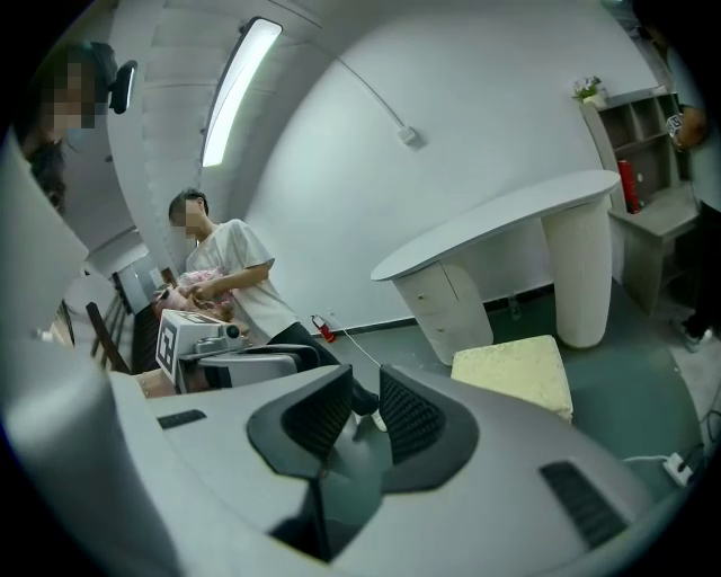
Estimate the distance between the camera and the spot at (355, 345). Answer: About 1661 millimetres.
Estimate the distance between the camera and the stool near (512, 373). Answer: About 343 millimetres.
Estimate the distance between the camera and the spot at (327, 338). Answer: About 1981 millimetres.
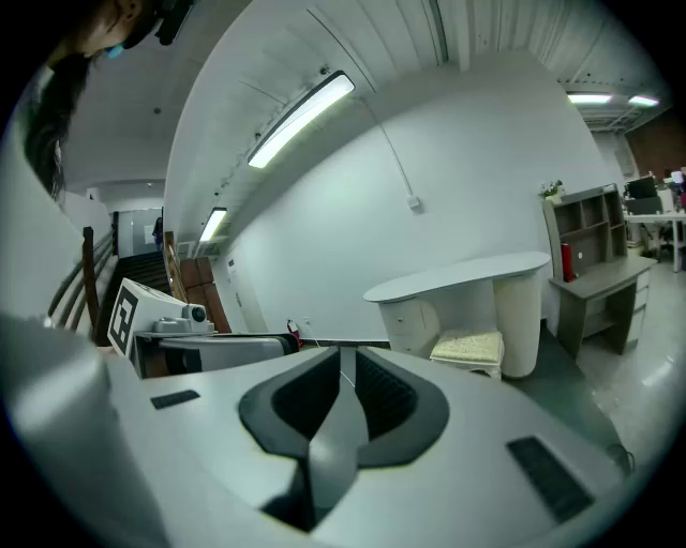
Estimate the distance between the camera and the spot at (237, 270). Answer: About 2871 millimetres.
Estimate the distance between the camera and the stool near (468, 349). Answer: About 636 millimetres.
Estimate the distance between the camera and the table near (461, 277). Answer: About 791 millimetres.
